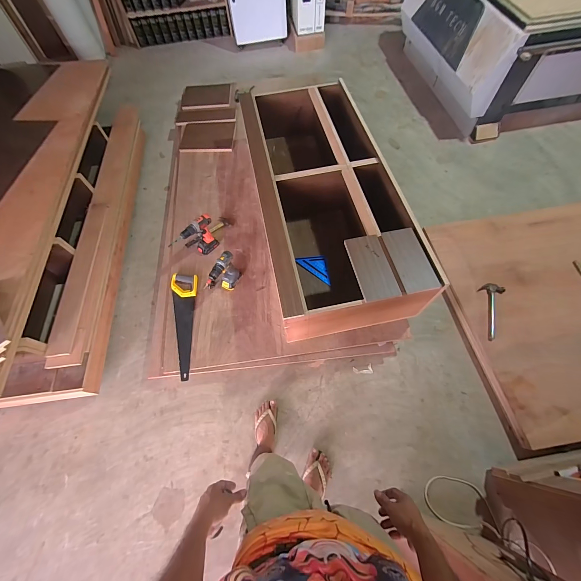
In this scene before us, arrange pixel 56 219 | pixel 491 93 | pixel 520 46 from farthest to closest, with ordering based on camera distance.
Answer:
pixel 491 93
pixel 520 46
pixel 56 219

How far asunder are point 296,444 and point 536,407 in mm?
1088

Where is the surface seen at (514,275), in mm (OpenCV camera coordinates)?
(1197, -81, 1477)

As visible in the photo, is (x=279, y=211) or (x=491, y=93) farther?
(x=491, y=93)

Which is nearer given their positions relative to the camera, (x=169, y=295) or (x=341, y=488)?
(x=341, y=488)

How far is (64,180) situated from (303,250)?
1388 millimetres

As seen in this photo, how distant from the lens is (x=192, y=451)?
50.45 inches

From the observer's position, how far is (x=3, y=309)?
1.116 meters

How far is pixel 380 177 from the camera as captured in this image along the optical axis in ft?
4.748

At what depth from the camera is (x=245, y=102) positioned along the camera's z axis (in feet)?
5.337

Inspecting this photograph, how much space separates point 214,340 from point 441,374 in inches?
45.36

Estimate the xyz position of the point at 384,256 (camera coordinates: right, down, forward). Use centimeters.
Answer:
(39.5, -14.2, 115.8)

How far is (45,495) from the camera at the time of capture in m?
1.217

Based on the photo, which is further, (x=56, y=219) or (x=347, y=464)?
(x=56, y=219)

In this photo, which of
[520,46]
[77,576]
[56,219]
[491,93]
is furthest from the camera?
[491,93]

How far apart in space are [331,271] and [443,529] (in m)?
1.195

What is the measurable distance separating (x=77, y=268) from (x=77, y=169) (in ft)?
2.062

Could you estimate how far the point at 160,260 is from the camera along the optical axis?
5.538 ft

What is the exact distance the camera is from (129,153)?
6.245ft

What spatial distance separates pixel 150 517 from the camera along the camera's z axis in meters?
1.167

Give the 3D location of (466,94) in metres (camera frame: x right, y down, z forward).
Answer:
(1.244, -1.392, 1.956)

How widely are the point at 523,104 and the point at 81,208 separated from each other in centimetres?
314.7

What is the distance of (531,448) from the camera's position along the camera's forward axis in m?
1.165
